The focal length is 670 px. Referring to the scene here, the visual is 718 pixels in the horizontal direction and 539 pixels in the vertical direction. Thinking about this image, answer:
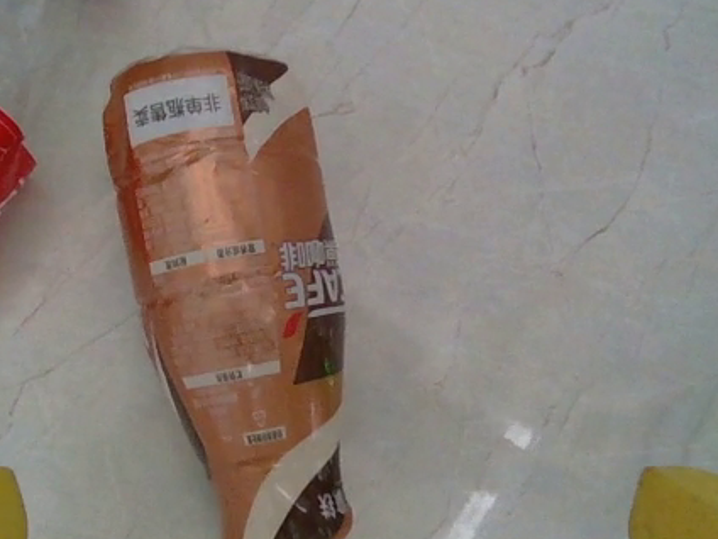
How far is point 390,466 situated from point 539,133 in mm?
142

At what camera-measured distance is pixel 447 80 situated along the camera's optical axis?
0.858ft

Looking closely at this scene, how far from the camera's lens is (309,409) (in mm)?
175

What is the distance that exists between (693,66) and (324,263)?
21.4cm

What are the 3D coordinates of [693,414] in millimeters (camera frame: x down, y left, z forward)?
(54, -126, 257)

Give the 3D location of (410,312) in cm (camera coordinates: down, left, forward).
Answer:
(1.5, -1.8, 23.6)

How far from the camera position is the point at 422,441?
0.227 meters

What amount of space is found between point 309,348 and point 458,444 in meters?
0.083

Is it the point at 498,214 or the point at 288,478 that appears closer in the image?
the point at 288,478

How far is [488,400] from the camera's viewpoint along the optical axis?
0.776 ft

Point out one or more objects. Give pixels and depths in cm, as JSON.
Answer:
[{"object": "table", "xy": [603, 148], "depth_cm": 27.4}, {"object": "brown bottle", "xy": [239, 368], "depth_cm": 16.8}]

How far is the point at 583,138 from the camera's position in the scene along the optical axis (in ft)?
0.893

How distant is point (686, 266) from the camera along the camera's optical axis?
272 mm

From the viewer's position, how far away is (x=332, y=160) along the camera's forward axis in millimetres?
241

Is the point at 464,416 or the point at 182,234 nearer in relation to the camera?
the point at 182,234

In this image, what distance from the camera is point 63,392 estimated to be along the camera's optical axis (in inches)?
7.90

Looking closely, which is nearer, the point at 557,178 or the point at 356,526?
the point at 356,526

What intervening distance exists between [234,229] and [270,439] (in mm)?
55
